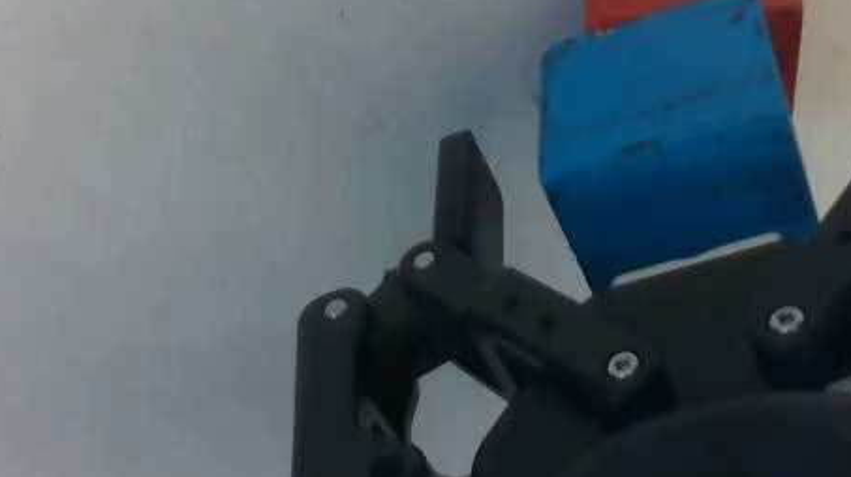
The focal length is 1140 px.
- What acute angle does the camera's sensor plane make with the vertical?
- 49°
